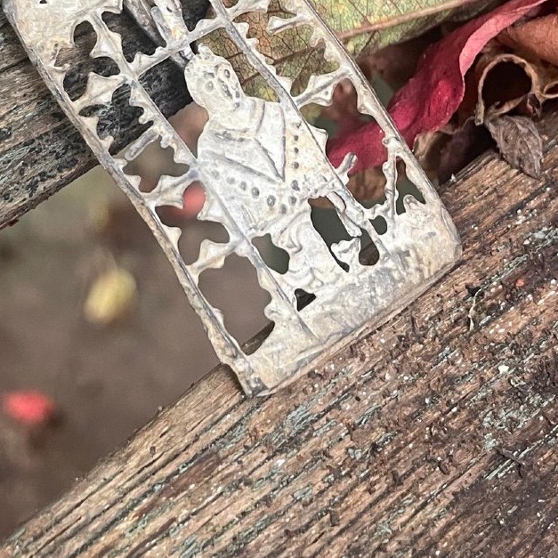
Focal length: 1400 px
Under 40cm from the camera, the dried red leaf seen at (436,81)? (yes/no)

yes

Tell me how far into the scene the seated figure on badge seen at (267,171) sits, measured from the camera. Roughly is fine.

19cm

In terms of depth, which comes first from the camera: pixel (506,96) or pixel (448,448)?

pixel (448,448)

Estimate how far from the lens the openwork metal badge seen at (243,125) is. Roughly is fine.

19cm

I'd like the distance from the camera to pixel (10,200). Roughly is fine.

19cm

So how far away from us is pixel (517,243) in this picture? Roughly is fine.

19cm

